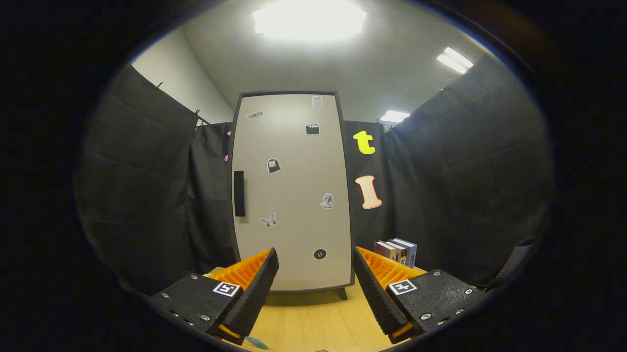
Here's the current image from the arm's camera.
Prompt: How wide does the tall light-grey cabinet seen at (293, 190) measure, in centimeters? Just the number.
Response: 31.9

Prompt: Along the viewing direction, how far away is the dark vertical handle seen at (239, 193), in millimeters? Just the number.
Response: 389

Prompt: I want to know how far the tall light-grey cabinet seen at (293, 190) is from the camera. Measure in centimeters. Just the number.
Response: 42.5

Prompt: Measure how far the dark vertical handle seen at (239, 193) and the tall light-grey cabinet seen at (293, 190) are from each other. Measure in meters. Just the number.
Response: 0.147

